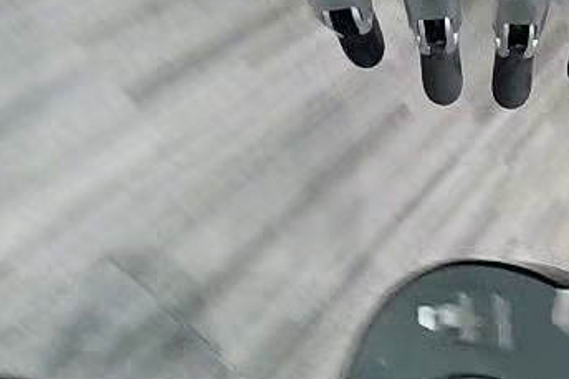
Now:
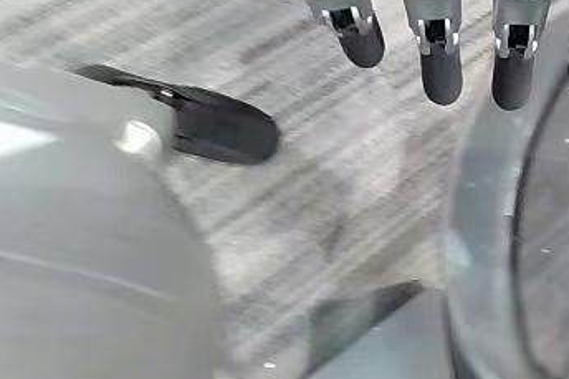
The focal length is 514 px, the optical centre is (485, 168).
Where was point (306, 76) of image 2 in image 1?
out of view
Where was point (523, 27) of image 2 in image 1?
on the gripper
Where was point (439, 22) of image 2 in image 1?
on the gripper
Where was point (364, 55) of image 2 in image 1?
on the gripper
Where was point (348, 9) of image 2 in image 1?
on the gripper
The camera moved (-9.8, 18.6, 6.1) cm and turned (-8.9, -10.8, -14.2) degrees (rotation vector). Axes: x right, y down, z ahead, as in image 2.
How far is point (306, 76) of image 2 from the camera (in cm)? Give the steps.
Same point in image 1: out of view, so can't triangulate
Depth ~ 52.6 cm
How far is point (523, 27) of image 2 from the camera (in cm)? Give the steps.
Same point in image 1: it moves with the camera, so can't triangulate
Depth ~ 15.3 cm
